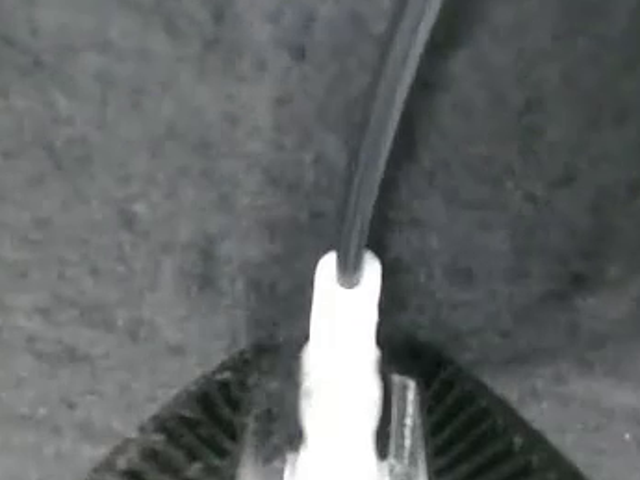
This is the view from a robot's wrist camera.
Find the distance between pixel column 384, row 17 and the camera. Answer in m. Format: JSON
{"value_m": 0.071}
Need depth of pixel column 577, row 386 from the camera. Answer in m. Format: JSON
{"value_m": 0.115}
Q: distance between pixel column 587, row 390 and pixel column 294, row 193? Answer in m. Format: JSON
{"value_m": 0.055}
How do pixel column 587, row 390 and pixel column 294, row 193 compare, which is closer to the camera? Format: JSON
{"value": "pixel column 294, row 193"}
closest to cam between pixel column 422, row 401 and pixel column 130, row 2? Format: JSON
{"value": "pixel column 130, row 2"}
